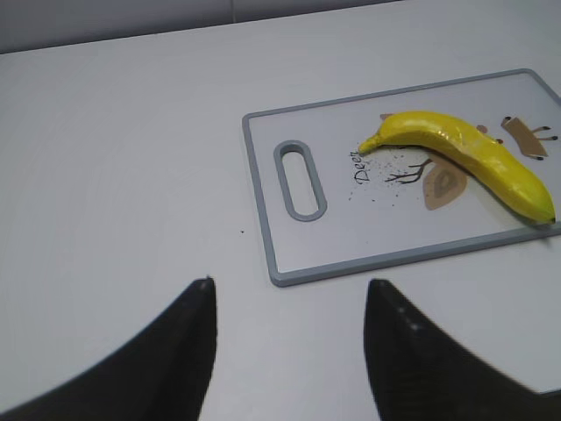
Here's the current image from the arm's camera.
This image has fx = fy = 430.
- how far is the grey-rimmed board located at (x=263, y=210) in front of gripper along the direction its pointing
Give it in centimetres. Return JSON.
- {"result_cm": 29.0}
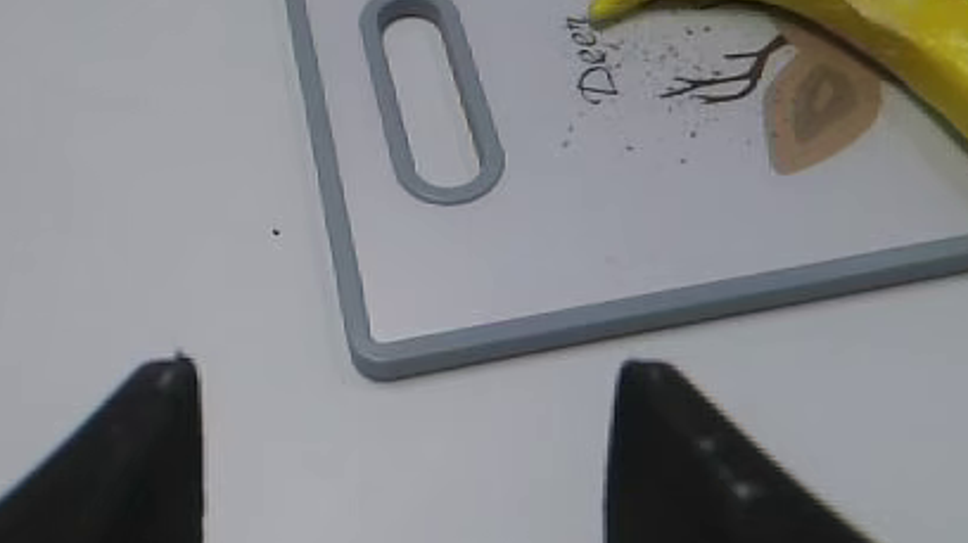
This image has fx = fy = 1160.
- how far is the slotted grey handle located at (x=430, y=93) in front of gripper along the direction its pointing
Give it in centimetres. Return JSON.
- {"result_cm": 32.5}
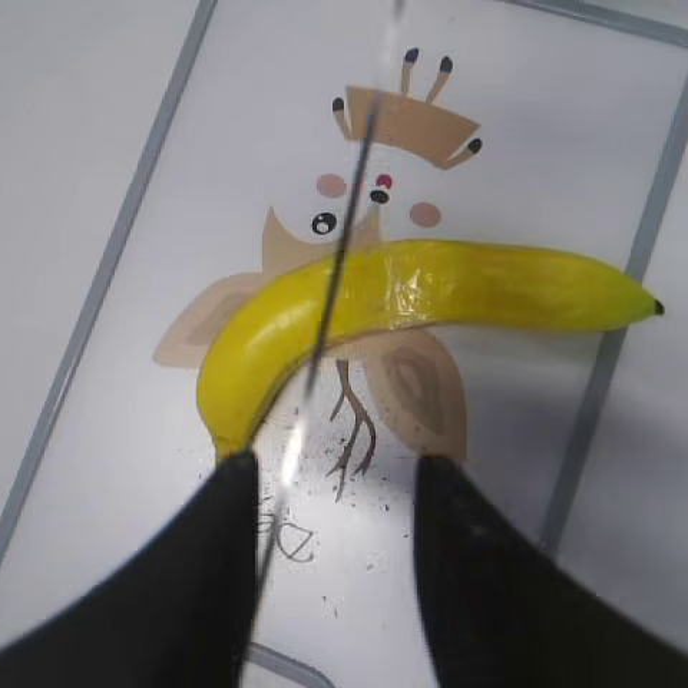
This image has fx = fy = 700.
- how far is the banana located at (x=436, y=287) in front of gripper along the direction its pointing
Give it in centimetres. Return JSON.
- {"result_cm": 15.4}
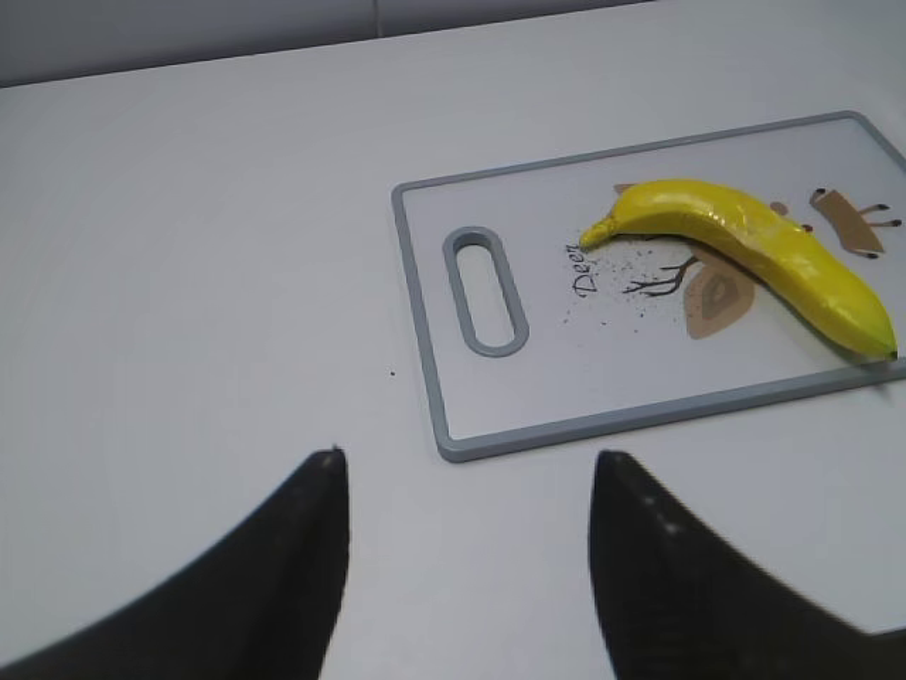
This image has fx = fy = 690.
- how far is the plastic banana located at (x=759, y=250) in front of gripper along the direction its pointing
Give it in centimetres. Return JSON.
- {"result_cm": 30.7}
